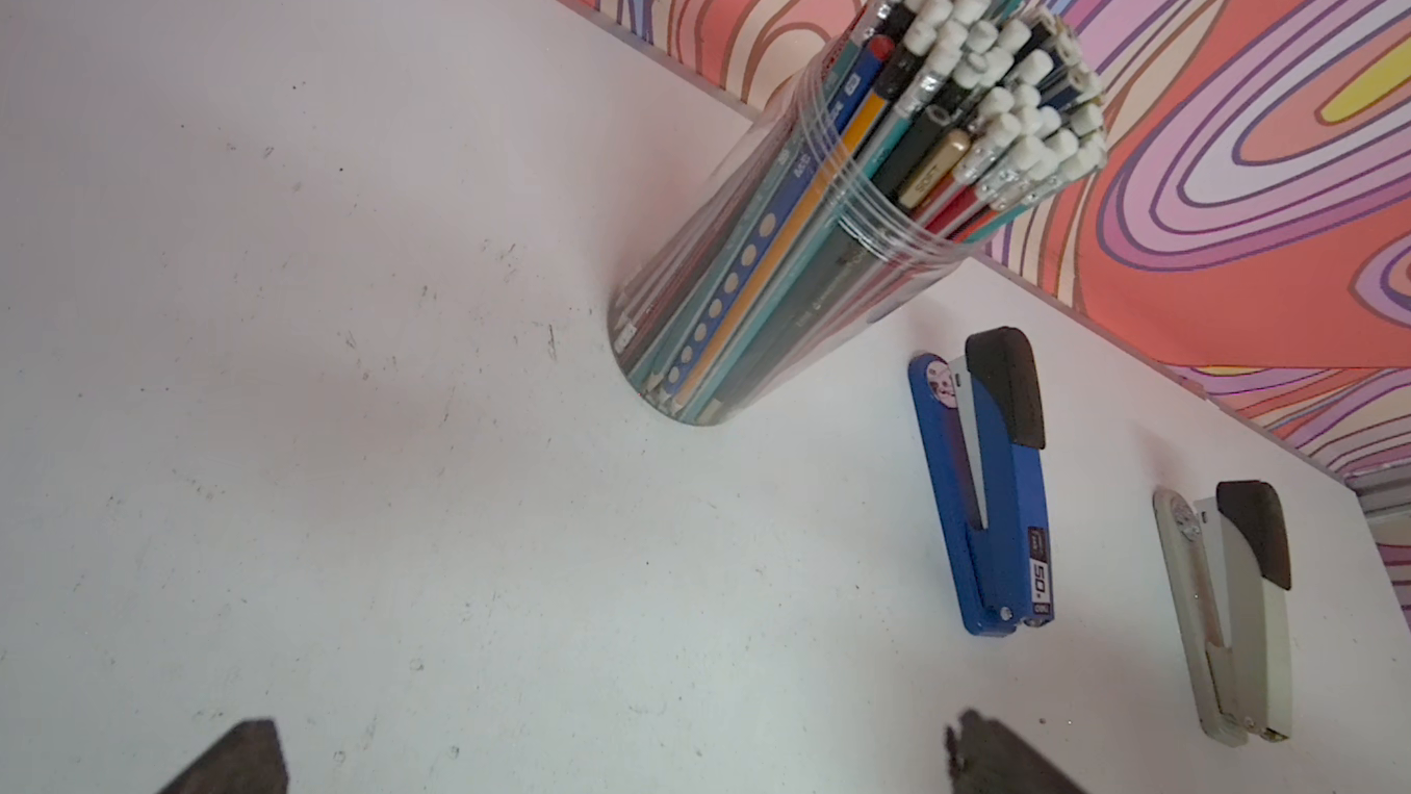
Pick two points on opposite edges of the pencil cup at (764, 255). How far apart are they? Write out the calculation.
Real span ≈ 7.5 cm
Opposite edges: (714, 178), (826, 350)
Apparent span = √((826 - 714)² + (350 - 178)²) = 205 px
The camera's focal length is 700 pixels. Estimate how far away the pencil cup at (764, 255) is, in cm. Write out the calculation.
Distance = focal length · real span / apparent span = 700 · 7.5 / 205 = 25.6 cm
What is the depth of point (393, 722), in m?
0.226
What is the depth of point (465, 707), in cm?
23.7
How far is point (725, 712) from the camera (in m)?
0.280
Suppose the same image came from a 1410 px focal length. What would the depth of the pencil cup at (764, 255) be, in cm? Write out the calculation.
Distance = focal length · real span / apparent span = 1410 · 7.5 / 205 = 51.6 cm
